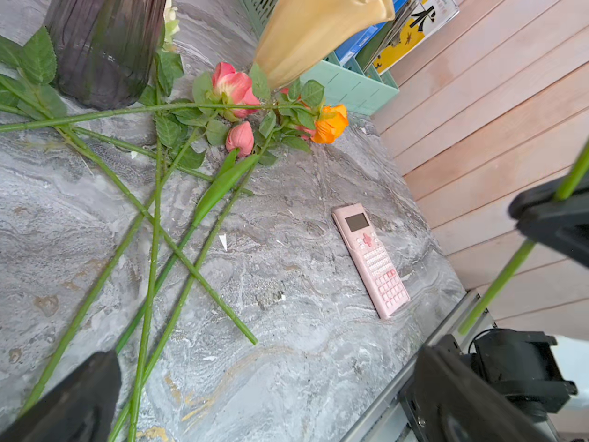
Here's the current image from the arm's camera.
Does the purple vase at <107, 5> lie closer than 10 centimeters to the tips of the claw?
no
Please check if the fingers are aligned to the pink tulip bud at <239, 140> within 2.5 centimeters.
no
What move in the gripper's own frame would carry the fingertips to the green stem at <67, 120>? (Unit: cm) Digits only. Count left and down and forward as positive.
(+18.4, -0.3, +22.0)
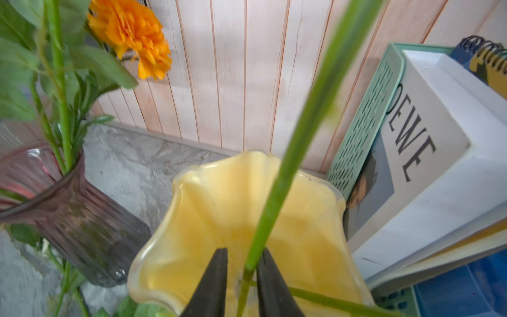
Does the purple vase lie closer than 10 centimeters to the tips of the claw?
no
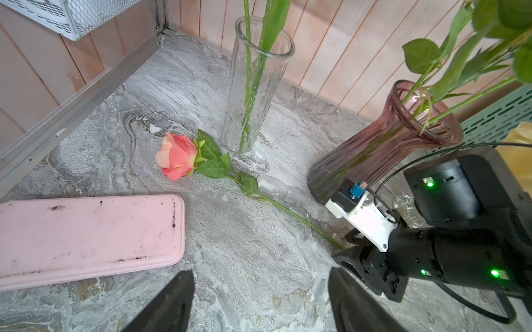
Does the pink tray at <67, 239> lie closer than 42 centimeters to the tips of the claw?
yes
